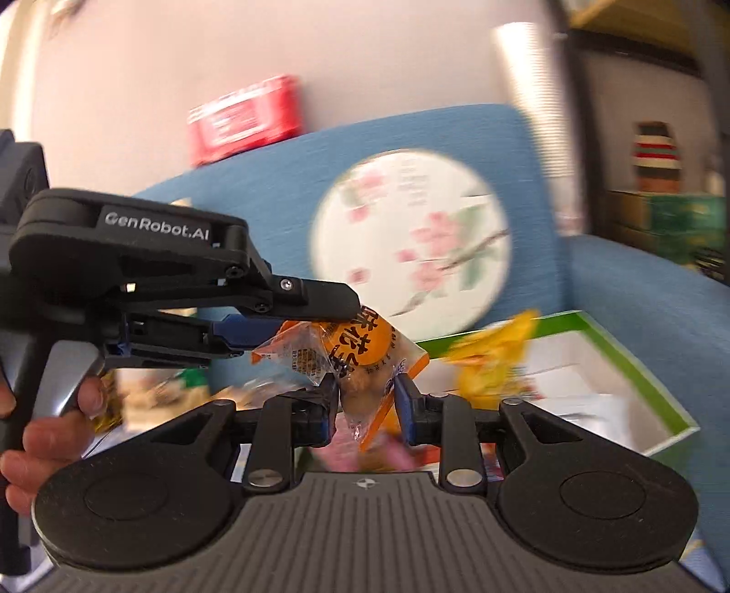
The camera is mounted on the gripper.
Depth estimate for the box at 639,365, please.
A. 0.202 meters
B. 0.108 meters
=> A.
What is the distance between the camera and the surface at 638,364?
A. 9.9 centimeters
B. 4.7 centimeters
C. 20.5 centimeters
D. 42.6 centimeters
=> C.
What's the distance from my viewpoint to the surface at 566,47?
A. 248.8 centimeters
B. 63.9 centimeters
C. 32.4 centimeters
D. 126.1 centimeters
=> C.
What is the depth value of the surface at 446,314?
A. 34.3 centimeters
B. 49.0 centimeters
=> A.
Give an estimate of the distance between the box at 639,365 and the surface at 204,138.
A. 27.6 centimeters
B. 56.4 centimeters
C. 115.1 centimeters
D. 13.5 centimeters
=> B.
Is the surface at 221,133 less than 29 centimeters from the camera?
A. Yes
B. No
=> B.
